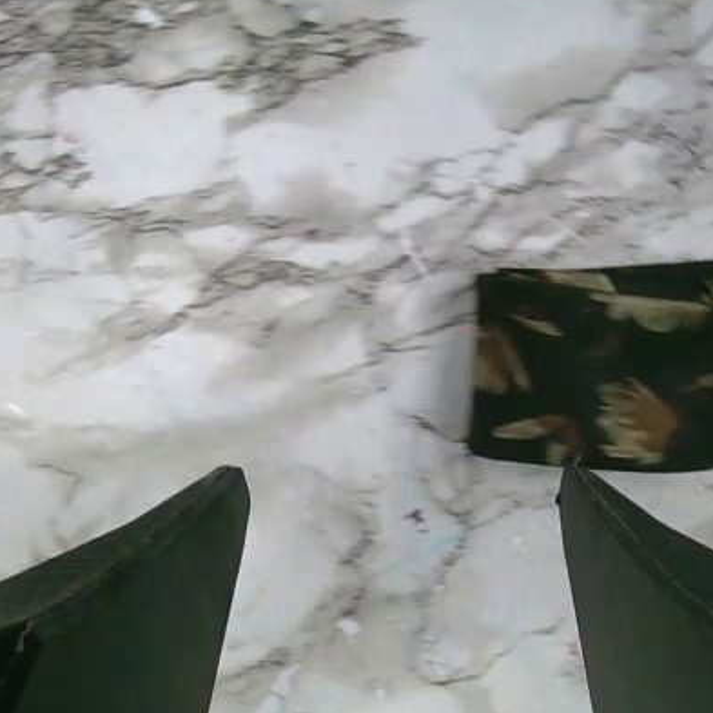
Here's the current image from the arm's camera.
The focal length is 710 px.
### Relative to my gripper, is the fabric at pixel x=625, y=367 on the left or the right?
right

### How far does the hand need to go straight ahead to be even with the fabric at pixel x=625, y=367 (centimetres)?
5.6

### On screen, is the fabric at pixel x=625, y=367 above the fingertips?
yes

